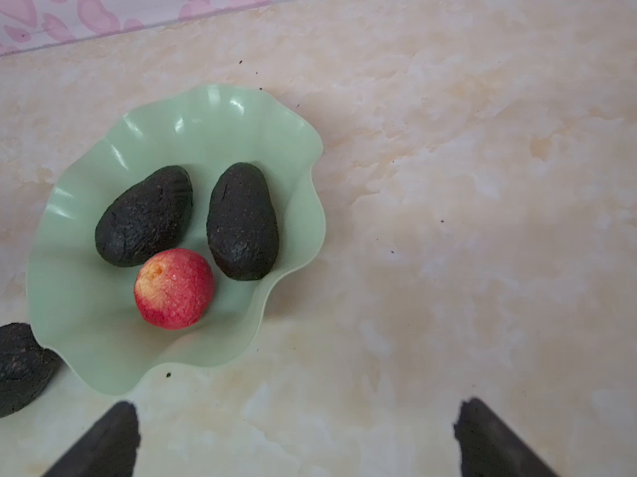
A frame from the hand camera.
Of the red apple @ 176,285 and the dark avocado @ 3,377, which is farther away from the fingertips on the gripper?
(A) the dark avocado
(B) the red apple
A
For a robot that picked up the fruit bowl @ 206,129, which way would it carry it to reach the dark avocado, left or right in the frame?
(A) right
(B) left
B
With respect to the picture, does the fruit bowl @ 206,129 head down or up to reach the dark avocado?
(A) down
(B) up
A
